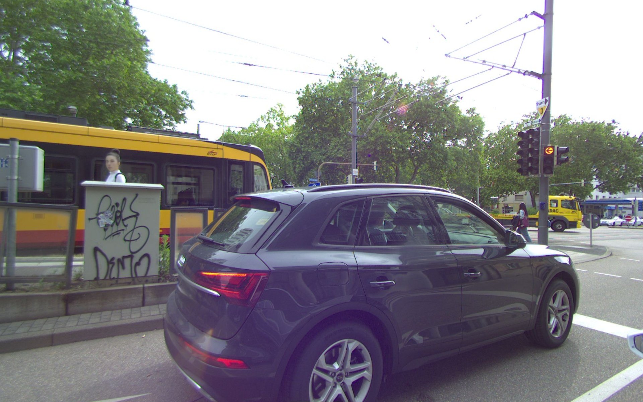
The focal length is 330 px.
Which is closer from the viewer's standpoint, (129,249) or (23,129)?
(129,249)

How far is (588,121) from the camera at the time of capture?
2321 inches

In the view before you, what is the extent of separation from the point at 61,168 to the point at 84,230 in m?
5.98

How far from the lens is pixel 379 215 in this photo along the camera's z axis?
3.61m

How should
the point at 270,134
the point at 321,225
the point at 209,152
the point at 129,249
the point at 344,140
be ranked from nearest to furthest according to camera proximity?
the point at 321,225 → the point at 129,249 → the point at 209,152 → the point at 344,140 → the point at 270,134

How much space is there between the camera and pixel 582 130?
57.7 metres

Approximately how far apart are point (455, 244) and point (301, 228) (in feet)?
4.94

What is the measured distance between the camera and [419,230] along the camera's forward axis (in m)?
2.76

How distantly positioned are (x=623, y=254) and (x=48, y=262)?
14.9m

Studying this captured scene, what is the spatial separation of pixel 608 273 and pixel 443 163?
1210 inches

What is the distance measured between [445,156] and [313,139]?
1802cm

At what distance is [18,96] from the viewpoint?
1956 centimetres

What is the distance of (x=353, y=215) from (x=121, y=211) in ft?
10.6

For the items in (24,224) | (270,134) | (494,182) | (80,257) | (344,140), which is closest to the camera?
(80,257)

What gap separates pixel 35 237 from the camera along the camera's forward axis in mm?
8108

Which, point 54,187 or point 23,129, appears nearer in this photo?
point 23,129

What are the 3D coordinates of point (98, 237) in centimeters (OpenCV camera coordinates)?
(-276, 40, 404)

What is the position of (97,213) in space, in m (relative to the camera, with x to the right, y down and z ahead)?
(-2.75, 0.12, 4.00)

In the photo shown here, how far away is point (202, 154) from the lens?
10163mm

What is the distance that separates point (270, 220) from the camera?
7.04ft

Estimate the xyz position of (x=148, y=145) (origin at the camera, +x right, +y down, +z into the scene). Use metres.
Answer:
(-5.02, -1.60, 9.43)

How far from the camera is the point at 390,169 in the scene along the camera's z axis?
173ft
